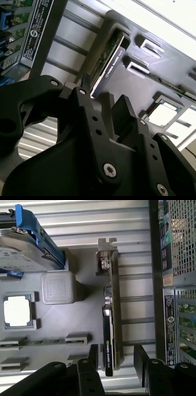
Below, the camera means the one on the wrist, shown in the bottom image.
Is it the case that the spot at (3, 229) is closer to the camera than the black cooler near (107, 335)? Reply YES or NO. YES.
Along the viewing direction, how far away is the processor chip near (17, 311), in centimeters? Approx. 27.0 cm.
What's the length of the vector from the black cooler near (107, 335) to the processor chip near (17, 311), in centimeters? Approx. 16.0 cm.
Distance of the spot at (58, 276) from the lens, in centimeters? Approx. 14.3 cm.
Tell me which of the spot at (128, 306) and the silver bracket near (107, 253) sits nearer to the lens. The silver bracket near (107, 253).
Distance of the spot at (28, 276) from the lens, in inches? Approx. 11.1 in.
